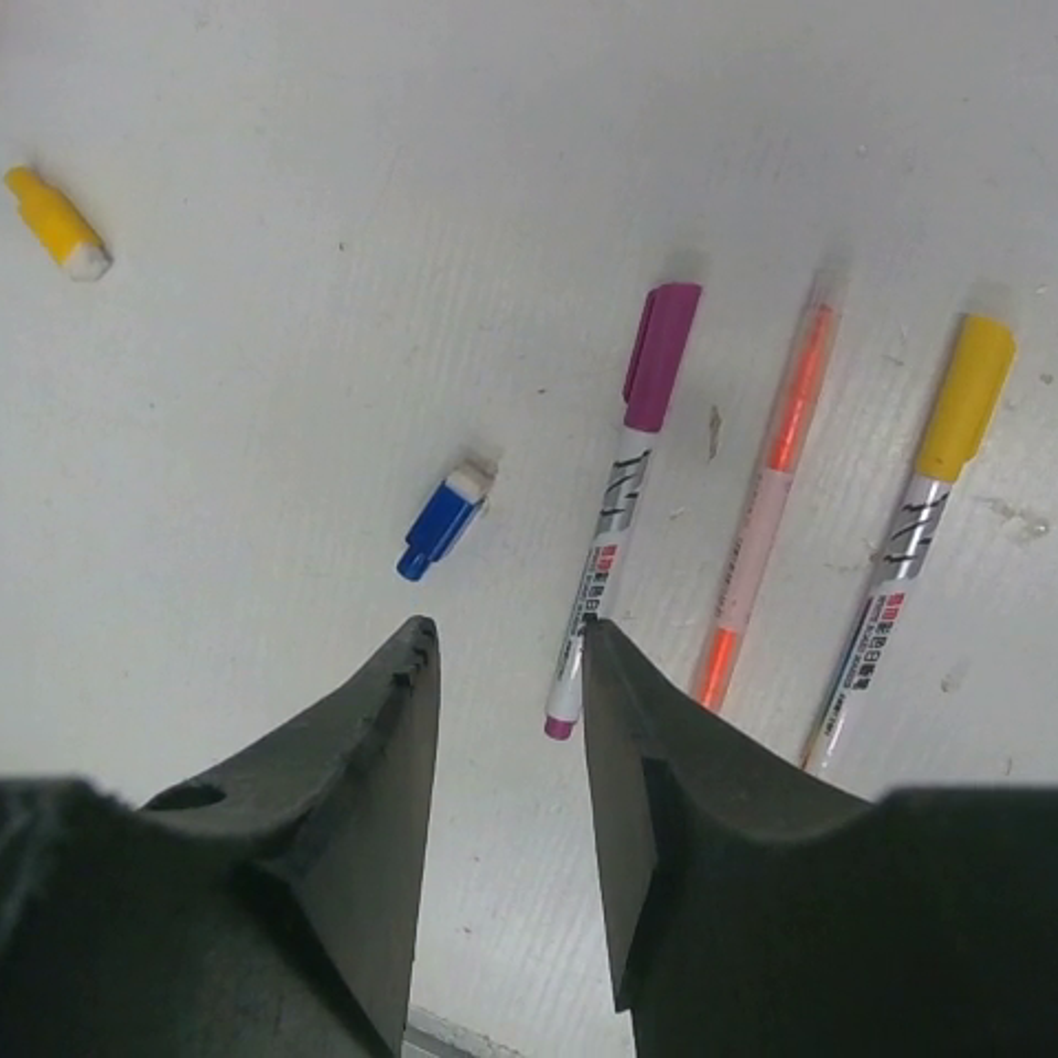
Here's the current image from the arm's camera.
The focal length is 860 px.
Side to side, the width of the yellow pen cap located at (973, 384) is about 1.4 cm.
The yellow pen cap located at (973, 384) sits 21.7 cm from the camera.
A ruler laid along the yellow pen cap located at (973, 384) would read about 4.2 cm.
